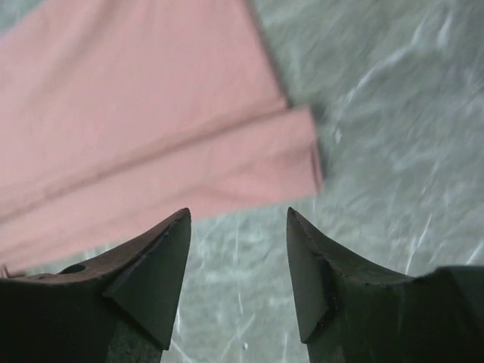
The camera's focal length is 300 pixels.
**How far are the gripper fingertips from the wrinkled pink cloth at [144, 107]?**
The wrinkled pink cloth is 15.0 centimeters away.

